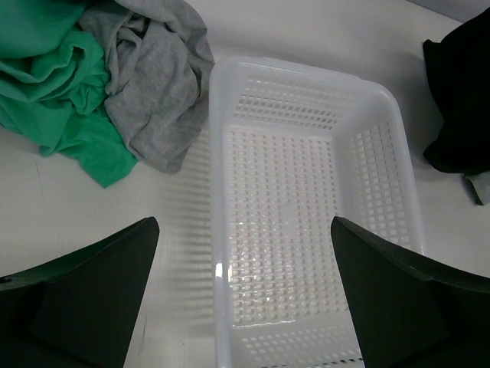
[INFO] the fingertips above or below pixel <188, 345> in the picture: above
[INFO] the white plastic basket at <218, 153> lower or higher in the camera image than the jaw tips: higher
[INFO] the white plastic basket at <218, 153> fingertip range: 16.3cm
